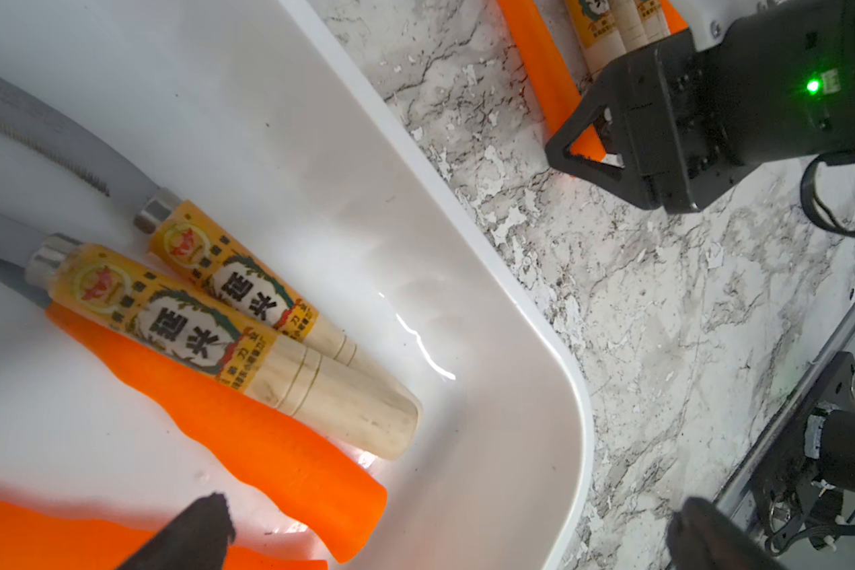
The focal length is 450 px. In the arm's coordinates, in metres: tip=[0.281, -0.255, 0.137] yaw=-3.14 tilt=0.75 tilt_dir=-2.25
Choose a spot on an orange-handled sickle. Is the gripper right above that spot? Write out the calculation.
Orange-handled sickle: pixel (268, 447)
Going straight down, the gripper lands at: (327, 423)
Offset right in the image ≈ -0.016 m
Offset up in the image ≈ -0.011 m
Image right, in the arm's axes = (cos(yaw), sin(yaw)) = (cos(-3.14), sin(-3.14)) = (-1.000, -0.002)
Image up, in the arm's axes = (-sin(yaw), cos(yaw)) = (0.002, -1.000)
Move = offset right × image right + offset up × image up = -0.016 × (-1.000, -0.002) + (-0.011) × (0.002, -1.000) = (0.016, 0.011) m
New position = tip + move = (0.281, -0.255) + (0.016, 0.011) = (0.297, -0.244) m
Length of the move = √(0.016² + 0.011²) = 0.019 m
Lined up (within 0.02 m)? 0.019 < 0.02, so yes
